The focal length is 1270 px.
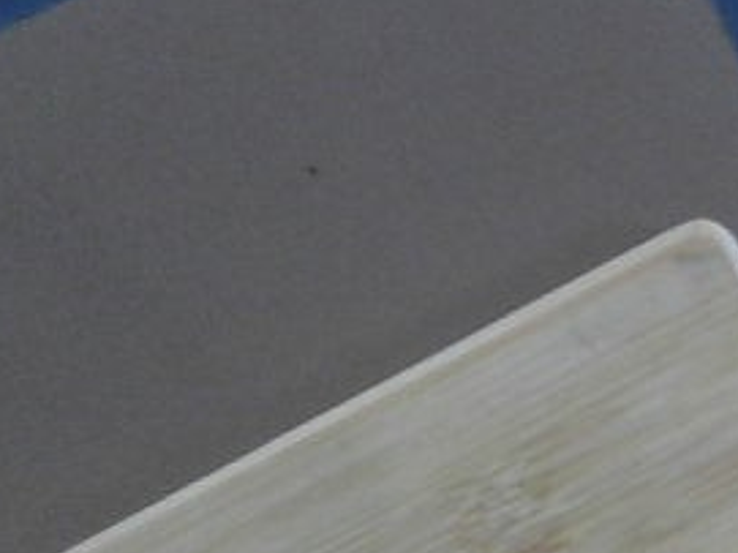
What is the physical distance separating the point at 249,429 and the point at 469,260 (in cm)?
3.9

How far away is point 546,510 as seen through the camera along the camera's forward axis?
0.158 meters

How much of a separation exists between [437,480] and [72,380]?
57mm

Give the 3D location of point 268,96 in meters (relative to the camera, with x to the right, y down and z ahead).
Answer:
(-0.014, -0.025, 0.189)

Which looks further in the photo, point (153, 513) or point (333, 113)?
point (333, 113)

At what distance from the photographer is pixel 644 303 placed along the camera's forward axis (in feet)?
0.527

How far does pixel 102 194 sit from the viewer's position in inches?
7.47

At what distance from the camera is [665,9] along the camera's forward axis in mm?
183

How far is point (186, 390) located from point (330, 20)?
57mm

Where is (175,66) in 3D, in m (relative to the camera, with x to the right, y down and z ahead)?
(-0.027, -0.030, 0.192)

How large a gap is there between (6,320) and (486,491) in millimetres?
74

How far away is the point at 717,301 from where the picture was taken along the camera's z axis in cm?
15.9

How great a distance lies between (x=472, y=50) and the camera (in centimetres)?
18.6

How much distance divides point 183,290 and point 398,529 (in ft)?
0.161

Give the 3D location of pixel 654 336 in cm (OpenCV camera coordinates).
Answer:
(3.6, 0.7, 15.9)

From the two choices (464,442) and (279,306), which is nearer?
(464,442)

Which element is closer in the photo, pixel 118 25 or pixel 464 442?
pixel 464 442

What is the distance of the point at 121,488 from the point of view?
18.1cm

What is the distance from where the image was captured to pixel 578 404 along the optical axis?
159 millimetres

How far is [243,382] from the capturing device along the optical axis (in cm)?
18.2
